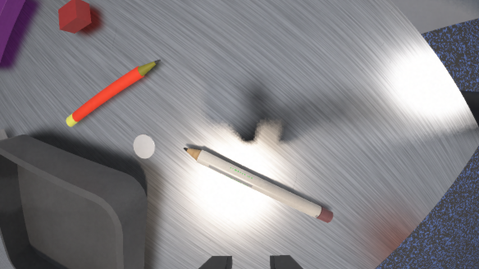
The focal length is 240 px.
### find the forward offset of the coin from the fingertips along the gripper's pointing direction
~0.091 m

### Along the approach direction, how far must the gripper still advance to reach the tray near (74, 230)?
~0.091 m

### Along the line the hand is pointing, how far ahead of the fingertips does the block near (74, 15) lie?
~0.067 m

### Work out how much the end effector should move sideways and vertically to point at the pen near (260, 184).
0.005 m right / 0.006 m up

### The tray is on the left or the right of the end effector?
left

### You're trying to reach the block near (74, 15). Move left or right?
left

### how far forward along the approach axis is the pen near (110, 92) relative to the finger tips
~0.082 m

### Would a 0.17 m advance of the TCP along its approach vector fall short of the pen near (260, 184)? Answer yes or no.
no

